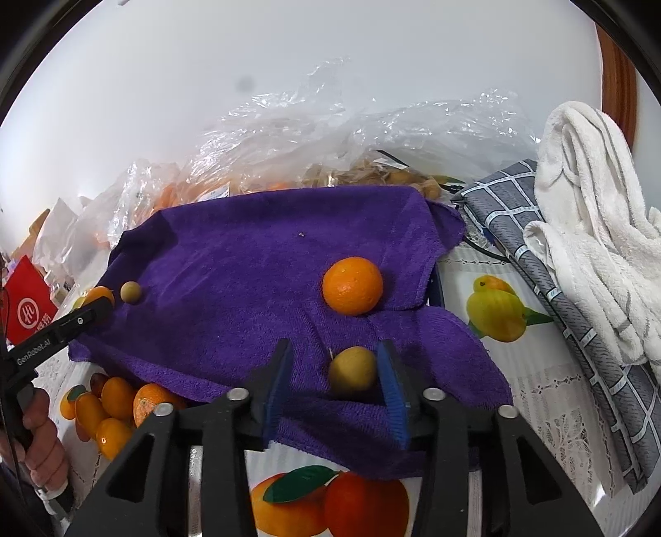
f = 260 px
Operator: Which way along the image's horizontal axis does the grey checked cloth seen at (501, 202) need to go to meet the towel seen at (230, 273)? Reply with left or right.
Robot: Left
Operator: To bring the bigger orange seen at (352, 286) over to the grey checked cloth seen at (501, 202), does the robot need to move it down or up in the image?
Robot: Up
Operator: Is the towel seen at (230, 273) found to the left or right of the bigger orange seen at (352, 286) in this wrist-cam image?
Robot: Left
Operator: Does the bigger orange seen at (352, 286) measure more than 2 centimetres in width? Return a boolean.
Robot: True
